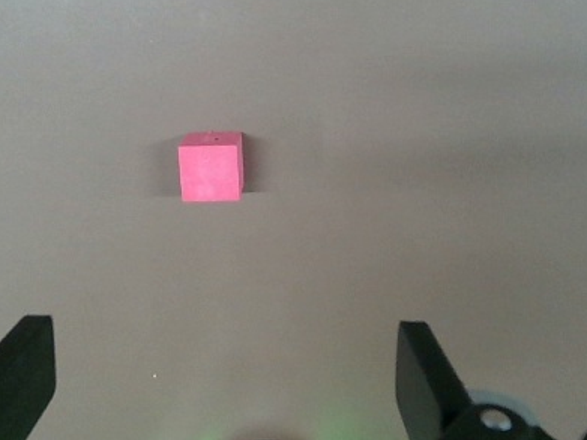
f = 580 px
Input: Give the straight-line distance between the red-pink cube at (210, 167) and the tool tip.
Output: About 43.2 centimetres.
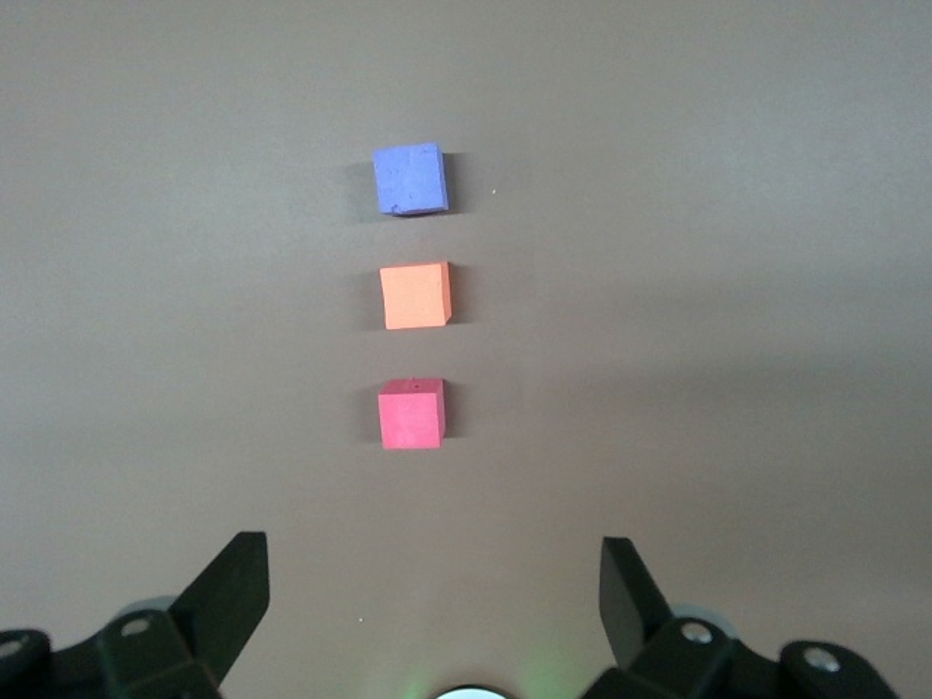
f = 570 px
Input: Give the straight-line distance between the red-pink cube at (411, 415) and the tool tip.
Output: About 41.8 centimetres.
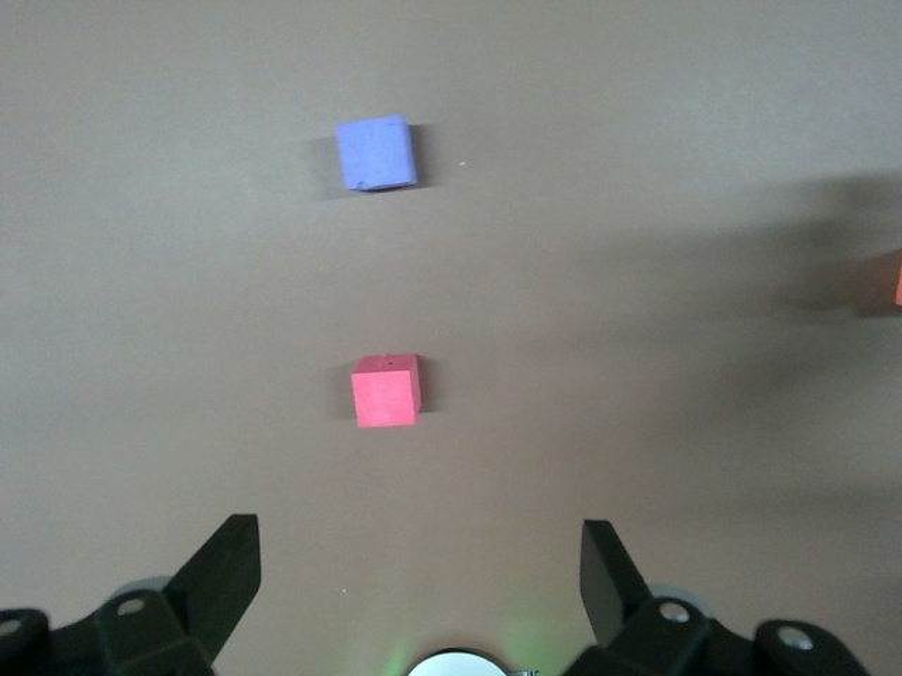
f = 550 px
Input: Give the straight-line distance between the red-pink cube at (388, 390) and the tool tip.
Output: About 39.8 centimetres.
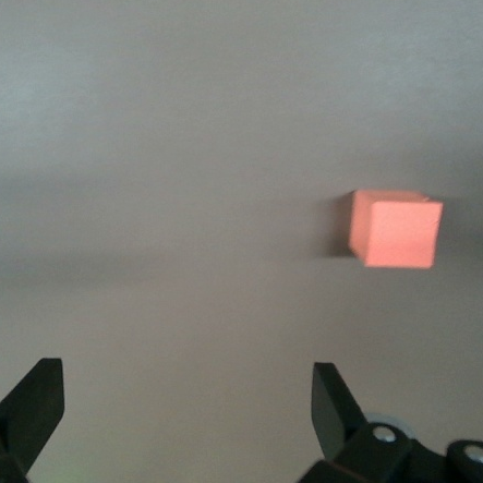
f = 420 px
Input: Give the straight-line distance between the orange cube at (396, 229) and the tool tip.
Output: About 27.2 centimetres.
